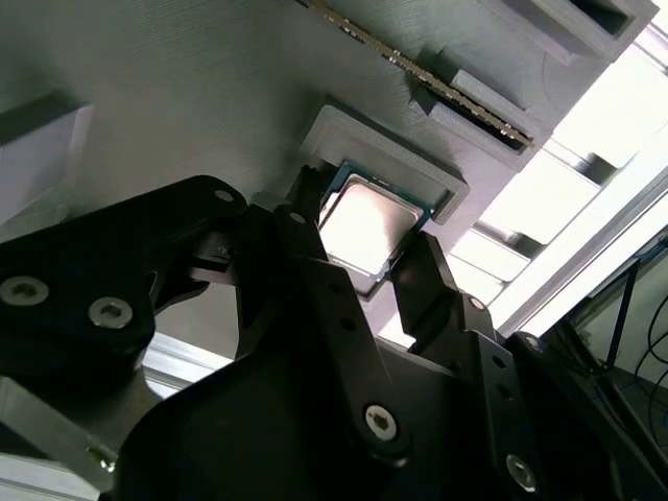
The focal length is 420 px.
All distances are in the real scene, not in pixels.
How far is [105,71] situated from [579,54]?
0.152 m

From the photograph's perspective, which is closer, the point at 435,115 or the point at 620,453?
the point at 620,453

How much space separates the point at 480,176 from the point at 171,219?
109 mm

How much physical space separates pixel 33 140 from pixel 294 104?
7.8cm

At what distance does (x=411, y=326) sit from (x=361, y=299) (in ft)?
0.108

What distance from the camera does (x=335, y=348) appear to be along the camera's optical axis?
0.245ft

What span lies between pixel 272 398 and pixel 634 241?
17.6 centimetres

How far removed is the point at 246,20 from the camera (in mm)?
124

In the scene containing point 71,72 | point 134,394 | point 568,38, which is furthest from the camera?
point 71,72

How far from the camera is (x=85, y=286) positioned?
0.069 meters

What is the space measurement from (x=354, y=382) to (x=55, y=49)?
0.452 ft

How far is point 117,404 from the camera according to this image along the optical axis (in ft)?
0.208

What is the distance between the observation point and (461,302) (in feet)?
0.396

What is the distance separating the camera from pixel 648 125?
0.488 ft

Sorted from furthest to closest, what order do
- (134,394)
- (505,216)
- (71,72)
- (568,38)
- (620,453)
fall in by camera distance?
(505,216), (71,72), (568,38), (620,453), (134,394)

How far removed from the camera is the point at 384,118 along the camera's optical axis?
0.460ft

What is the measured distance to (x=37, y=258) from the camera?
2.74 inches

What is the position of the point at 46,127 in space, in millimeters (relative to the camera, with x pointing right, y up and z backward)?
(-86, 36, -122)

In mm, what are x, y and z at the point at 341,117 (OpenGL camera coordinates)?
(3, 40, -129)

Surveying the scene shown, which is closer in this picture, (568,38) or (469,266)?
(568,38)

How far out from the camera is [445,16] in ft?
0.406

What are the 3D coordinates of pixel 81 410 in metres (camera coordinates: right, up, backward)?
(-0.037, -0.024, -0.060)

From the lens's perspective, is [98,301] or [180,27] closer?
[98,301]
